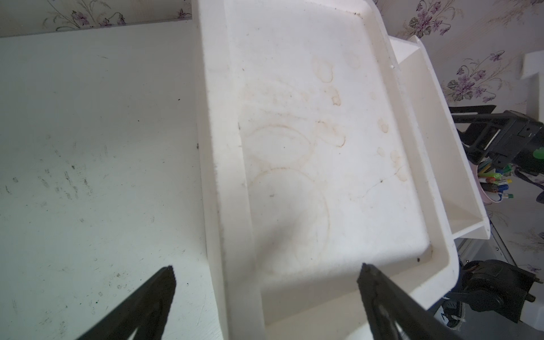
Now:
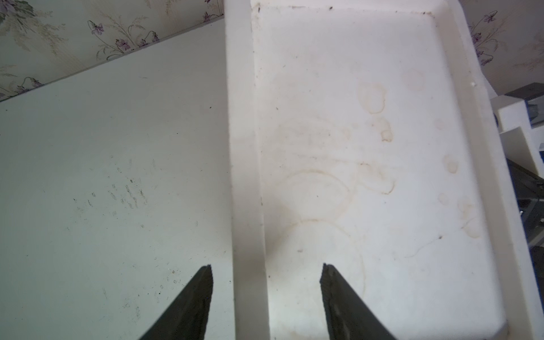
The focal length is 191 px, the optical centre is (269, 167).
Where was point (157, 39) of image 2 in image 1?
[124, 22]
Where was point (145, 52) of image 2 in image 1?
[107, 32]
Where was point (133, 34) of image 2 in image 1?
[95, 10]
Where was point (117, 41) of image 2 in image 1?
[74, 13]
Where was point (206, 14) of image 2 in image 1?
[182, 11]
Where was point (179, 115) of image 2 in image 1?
[142, 102]
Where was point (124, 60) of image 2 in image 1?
[80, 35]
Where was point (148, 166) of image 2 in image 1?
[98, 152]
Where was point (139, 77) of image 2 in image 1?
[98, 56]
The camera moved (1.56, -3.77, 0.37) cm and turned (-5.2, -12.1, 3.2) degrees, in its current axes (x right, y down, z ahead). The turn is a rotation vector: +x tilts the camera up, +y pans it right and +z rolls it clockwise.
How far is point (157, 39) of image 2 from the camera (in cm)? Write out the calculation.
Same point in image 1: (124, 22)
Lens distortion: small, but non-square pixels can throw off triangulation
Depth by eye ≈ 41.3 cm
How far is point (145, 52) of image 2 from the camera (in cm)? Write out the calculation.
Same point in image 1: (107, 32)
Lens distortion: small, but non-square pixels can throw off triangulation
Depth by eye ≈ 38.9 cm
